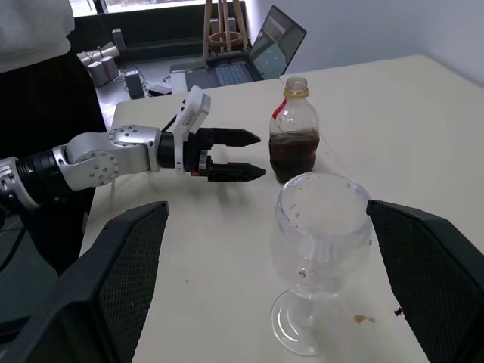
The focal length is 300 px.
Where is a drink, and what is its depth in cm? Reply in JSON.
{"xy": [293, 147], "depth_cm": 39.4}
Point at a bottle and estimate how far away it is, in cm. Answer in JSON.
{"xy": [295, 121], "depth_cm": 38.1}
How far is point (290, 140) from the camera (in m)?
0.390
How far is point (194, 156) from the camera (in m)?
0.378
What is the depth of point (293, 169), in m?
0.415
